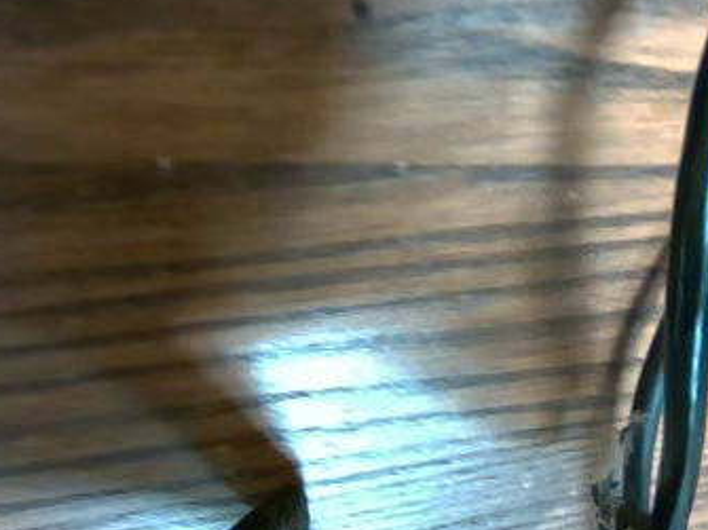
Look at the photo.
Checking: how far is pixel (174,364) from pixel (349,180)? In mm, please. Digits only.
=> 30
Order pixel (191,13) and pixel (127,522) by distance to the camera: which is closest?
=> pixel (191,13)
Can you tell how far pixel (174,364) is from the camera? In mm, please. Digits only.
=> 83
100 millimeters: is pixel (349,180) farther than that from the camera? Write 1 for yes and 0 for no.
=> 0
